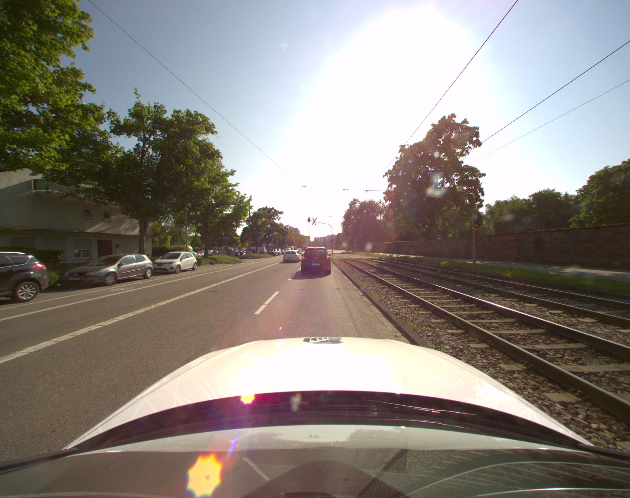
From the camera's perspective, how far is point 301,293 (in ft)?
26.0

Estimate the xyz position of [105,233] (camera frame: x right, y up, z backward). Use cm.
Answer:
(-1915, 125, -2112)

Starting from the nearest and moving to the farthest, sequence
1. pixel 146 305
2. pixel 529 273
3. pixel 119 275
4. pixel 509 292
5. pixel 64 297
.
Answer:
1. pixel 146 305
2. pixel 509 292
3. pixel 64 297
4. pixel 529 273
5. pixel 119 275

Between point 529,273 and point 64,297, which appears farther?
point 529,273

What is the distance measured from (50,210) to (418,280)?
2676 cm

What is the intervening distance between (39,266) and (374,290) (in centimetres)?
1214

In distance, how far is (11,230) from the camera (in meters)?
15.8

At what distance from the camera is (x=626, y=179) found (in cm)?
3967

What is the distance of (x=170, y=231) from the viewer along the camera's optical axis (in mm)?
33383

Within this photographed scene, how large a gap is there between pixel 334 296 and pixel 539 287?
6.89 metres

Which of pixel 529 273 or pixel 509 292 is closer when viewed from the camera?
pixel 509 292

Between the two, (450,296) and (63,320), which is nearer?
(63,320)

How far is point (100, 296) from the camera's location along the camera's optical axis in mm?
8378

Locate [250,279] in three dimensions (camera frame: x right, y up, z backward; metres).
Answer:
(-3.44, -1.57, -11.71)

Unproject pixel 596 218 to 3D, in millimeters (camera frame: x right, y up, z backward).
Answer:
(53322, 5500, -45294)

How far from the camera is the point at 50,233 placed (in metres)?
18.2

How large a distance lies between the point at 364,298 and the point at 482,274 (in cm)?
825

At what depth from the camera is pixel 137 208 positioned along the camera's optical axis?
16.1 metres

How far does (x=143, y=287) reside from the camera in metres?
10.3

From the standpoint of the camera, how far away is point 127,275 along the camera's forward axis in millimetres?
12333

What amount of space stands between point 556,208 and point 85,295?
89.9 meters

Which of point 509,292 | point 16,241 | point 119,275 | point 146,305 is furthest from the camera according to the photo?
point 16,241

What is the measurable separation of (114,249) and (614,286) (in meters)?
32.9
